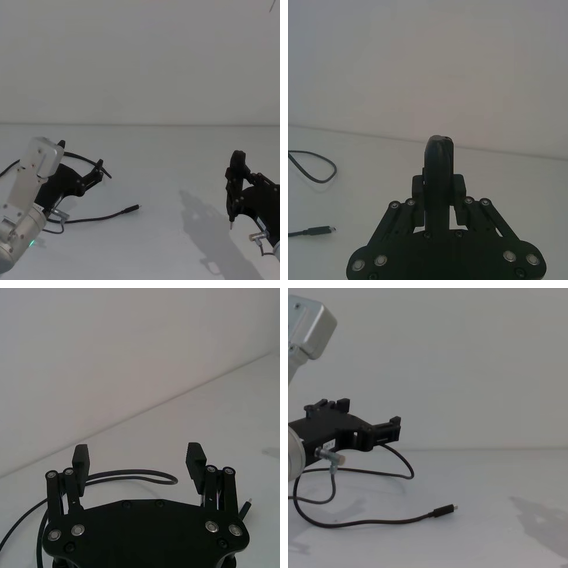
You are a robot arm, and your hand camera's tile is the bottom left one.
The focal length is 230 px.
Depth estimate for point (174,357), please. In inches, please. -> 21.4 inches from the camera.
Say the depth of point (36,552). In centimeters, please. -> That's 27.3 centimeters.
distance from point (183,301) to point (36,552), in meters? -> approx 0.540 meters
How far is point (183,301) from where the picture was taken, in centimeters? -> About 50.9 centimeters from the camera.
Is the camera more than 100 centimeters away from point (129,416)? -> no
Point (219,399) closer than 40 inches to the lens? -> yes
